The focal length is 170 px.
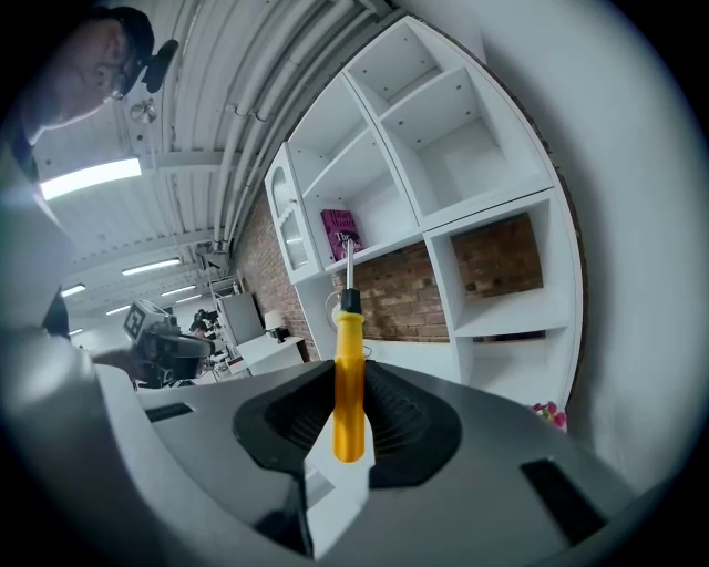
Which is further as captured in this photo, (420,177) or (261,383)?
(420,177)

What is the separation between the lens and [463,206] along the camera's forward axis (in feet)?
0.948

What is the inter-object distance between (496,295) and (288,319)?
1.904 m

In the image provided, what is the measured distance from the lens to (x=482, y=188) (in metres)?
0.403

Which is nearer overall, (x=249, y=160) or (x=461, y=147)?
(x=461, y=147)

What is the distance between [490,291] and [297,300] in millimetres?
1509

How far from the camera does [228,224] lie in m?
2.054

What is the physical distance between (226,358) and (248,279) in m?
1.816

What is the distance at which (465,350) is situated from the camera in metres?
0.431

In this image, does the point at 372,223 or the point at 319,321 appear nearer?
the point at 372,223

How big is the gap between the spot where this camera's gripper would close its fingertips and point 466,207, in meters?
0.362

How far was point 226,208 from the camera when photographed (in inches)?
83.79

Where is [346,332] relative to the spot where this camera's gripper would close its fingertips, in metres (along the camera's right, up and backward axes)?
(0.001, 0.019, -0.004)

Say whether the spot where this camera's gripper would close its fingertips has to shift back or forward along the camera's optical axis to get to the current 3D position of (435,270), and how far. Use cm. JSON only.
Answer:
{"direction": "forward", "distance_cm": 25.4}

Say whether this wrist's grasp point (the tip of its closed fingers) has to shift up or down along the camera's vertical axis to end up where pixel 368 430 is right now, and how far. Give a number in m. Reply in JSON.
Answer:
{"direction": "down", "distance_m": 0.400}

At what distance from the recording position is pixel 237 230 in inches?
100.17

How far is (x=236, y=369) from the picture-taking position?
5.973ft

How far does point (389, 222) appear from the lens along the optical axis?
2.193ft

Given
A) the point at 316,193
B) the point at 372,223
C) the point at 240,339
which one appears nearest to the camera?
the point at 316,193

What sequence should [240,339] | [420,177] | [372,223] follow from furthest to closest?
[240,339] → [372,223] → [420,177]

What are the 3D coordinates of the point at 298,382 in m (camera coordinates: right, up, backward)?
(-0.027, -0.047, -0.071)

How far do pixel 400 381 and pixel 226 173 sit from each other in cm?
199.4

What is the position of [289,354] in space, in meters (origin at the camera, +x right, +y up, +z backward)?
(-0.674, -0.744, -1.596)

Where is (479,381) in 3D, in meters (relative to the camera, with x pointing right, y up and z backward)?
(0.405, -0.319, -0.421)

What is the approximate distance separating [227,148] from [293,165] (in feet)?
3.340

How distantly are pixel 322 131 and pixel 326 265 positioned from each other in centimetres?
64.4

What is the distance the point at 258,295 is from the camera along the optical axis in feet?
8.070
